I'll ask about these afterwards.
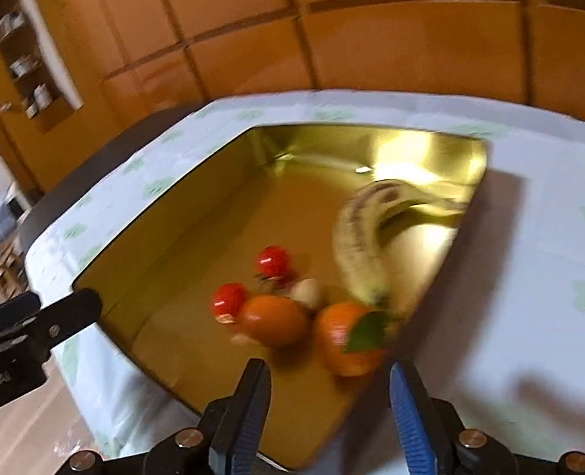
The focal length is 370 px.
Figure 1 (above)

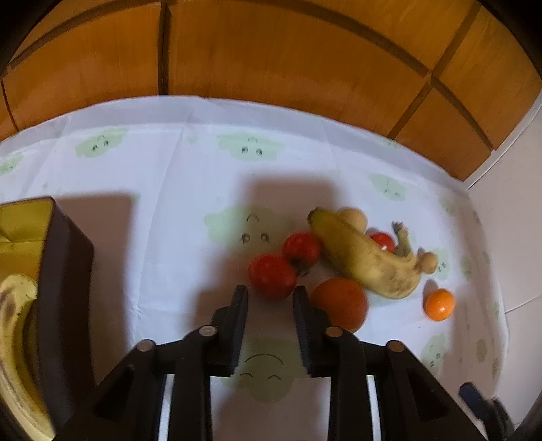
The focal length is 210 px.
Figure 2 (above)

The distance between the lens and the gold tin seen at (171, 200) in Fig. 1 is 36.7 centimetres.
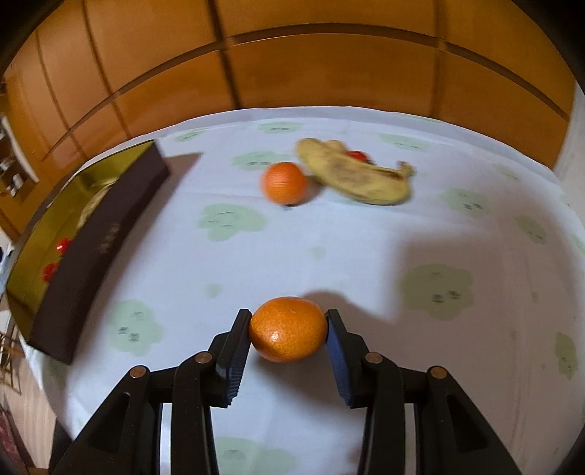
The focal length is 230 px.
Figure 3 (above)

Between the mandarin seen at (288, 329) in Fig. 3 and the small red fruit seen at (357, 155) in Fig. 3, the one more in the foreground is the mandarin.
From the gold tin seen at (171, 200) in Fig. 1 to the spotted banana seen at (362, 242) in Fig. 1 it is 21.5 centimetres.
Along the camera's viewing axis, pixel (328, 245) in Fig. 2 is 14.5 centimetres out.
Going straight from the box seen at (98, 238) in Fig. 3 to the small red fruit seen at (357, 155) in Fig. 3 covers 26.2 centimetres.
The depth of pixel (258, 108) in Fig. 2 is 23.2 centimetres.
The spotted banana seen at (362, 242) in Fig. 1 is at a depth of 24.7 centimetres.
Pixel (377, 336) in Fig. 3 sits 12.1 centimetres from the camera.
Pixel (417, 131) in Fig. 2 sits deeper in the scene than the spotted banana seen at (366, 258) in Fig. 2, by 14.8 centimetres.
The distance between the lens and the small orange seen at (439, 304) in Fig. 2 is 14.6 centimetres.
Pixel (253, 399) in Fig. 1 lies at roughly 9.3 centimetres from the camera.
